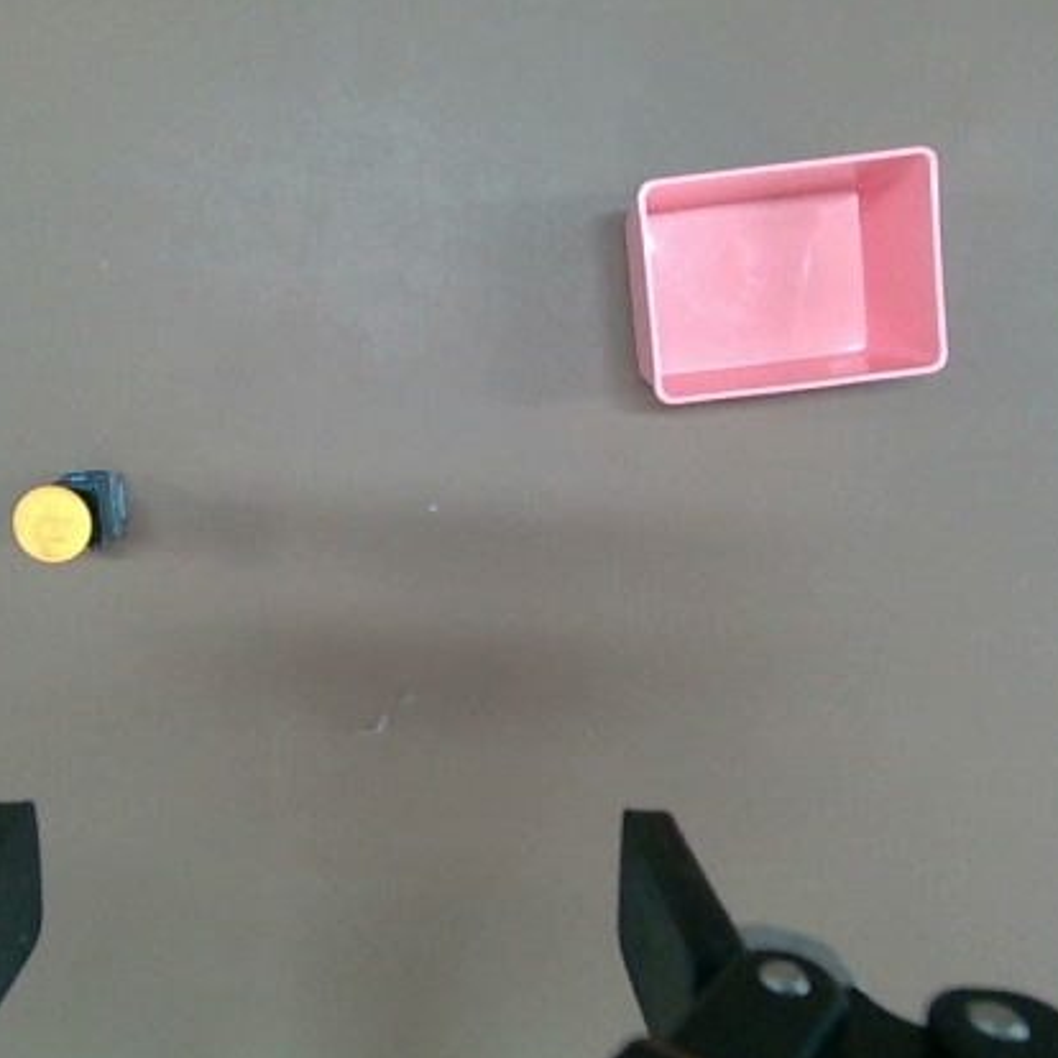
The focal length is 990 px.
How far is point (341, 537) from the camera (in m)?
0.57
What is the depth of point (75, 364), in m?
0.56
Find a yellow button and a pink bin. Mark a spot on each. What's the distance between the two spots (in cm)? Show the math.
Yellow button: pixel (49, 520), depth ≈ 49.2 cm
Pink bin: pixel (783, 277), depth ≈ 54.6 cm
Difference in the image plane ≈ 40.8 cm
Depth difference = 54.6 - 49.2 = 5.4 cm
Total distance = √(difference in the image plane² + depth difference²) = √(40.8² + 5.4²) = 41.2 cm
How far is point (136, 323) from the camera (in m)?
0.56
